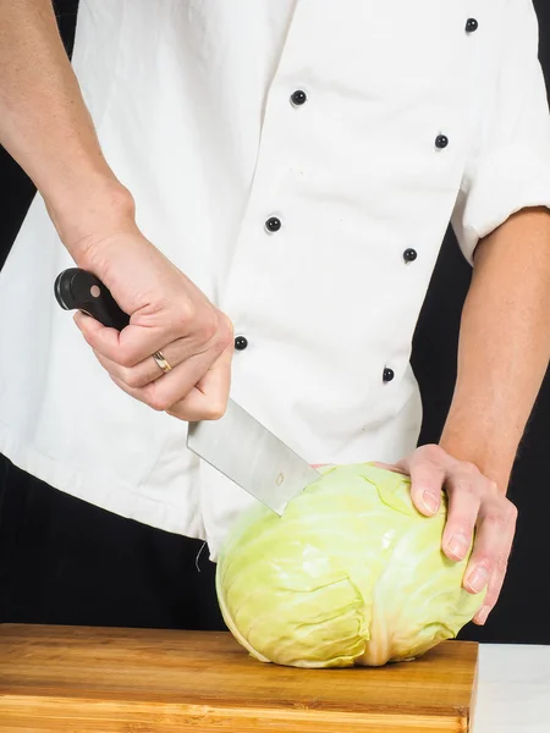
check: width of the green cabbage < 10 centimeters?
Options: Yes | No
No
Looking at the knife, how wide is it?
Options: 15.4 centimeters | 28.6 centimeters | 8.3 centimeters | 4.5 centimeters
4.5 centimeters
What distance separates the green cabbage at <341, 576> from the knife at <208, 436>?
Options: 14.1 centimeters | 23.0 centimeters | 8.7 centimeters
14.1 centimeters
